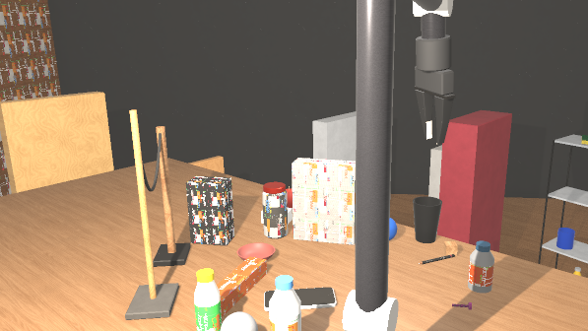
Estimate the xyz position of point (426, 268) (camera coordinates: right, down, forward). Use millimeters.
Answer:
(317, 245, 1178)

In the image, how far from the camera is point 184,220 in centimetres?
152.0

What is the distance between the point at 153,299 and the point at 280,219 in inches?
16.04

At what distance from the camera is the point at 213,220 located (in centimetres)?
132.3

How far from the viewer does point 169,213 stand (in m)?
1.243

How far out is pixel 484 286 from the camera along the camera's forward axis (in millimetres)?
1057

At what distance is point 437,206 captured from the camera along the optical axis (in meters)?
1.274

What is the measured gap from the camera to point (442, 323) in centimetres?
96.1

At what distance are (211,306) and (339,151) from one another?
2064 millimetres

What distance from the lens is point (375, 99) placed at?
623 mm

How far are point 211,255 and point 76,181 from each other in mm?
882

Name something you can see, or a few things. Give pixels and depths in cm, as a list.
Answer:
- bottle (481, 268): 104.8 cm
- box (324, 200): 130.5 cm

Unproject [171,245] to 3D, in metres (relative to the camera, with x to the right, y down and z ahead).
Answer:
(-0.298, 0.198, 1.265)

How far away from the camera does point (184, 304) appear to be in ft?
3.495
